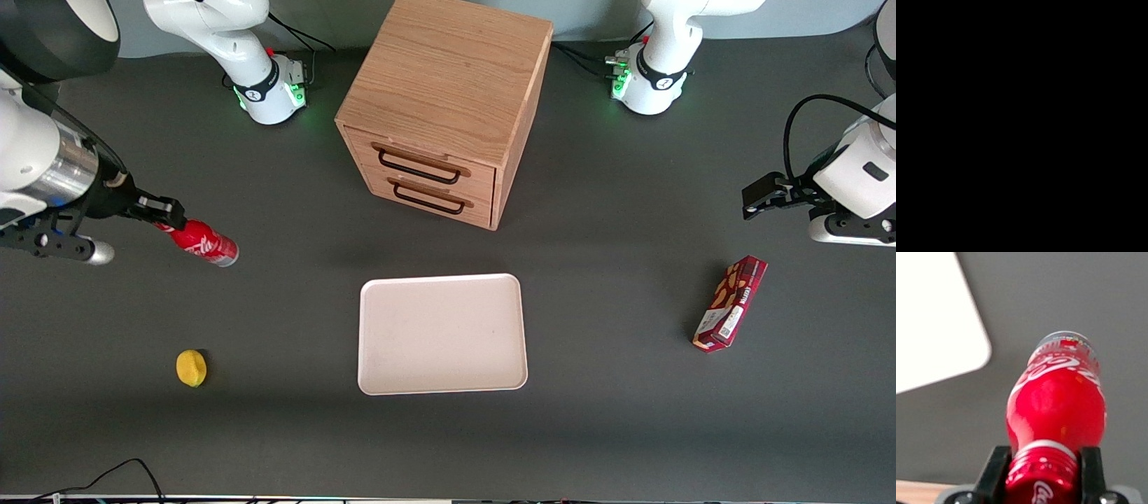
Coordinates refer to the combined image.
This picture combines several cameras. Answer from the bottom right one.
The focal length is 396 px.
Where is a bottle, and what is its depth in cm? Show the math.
Position in the image: (1057, 405)
Edges: (1008, 435), (1101, 438)
Apparent size = sqrt((1101 - 1008)**2 + (438 - 435)**2) = 93 px
Physical size ~ 4.0 cm
Depth = focal length * physical size / apparent size = 396 * 4.0 / 93 = 17.0 cm
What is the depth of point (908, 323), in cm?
55.3
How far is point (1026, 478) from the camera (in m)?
0.12
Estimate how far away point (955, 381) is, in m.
0.58
